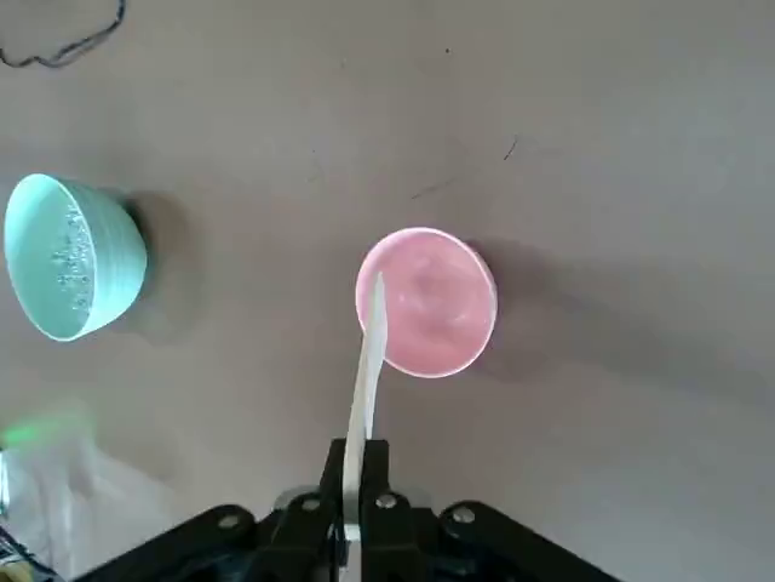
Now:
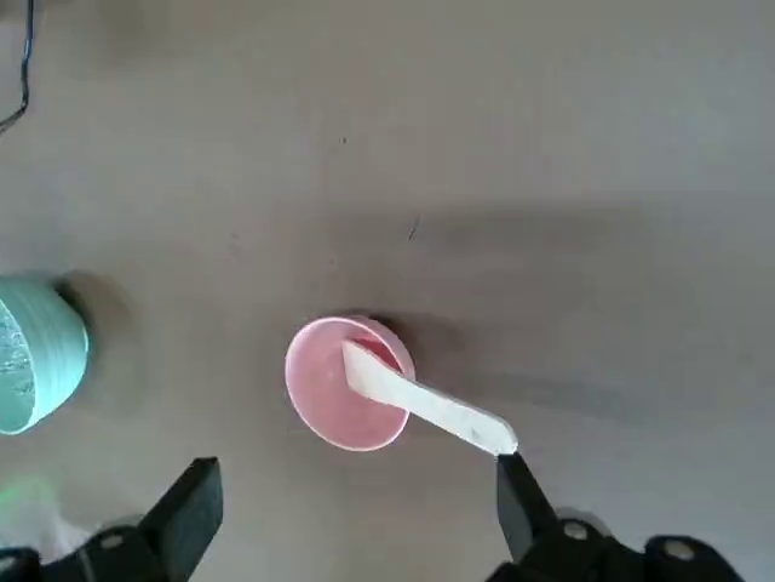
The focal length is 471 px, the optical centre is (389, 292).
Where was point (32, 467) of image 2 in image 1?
[71, 391]
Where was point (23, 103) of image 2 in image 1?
[117, 18]
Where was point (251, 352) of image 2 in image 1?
[315, 278]
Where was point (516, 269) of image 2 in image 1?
[626, 194]
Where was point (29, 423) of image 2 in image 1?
[80, 333]
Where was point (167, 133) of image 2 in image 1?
[259, 45]
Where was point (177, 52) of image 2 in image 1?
out of view
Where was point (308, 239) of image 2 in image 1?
[394, 157]
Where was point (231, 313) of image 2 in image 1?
[300, 235]
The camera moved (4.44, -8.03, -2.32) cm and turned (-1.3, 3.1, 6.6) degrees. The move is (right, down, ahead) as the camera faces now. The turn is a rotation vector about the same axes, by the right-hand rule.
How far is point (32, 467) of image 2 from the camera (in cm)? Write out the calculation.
Match in image 1: (71, 391)
Lens distortion: small
With the camera's turn undone = (71, 391) rotated by (1.3, -3.1, -6.6) degrees = (48, 422)
Shift in y = 422 − 467 = -45 px
Pixels from centre = 422 − 292 = 130 px
Depth = (focal length × move down − pixels from centre × move ahead) ÷ shift = (471 × (-8.03) − 130 × (-2.32)) ÷ (-45) = (-3782.13 − (-301.6)) ÷ (-45) = -3480.53 ÷ (-45) = 77.3 cm
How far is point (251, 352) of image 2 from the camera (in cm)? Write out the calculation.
Match in image 1: (315, 278)
Lens distortion: small
With the camera's turn undone = (315, 278) rotated by (1.3, -3.1, -6.6) degrees = (287, 277)
Shift in y = 277 − 352 = -75 px
Pixels from centre = 277 − 292 = -15 px
Depth = (focal length × move down − pixels from centre × move ahead) ÷ shift = (471 × (-8.03) − (-15) × (-2.32)) ÷ (-75) = (-3782.13 − 34.8) ÷ (-75) = -3816.93 ÷ (-75) = 50.9 cm
